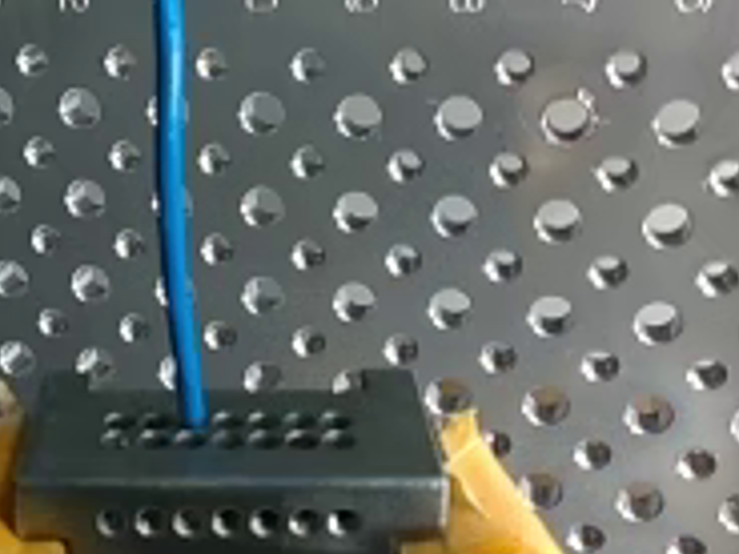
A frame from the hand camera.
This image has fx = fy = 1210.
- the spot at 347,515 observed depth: 112 millimeters.
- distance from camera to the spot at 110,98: 252 millimeters.
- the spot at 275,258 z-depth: 258 millimeters.
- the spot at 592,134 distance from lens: 240 millimeters.
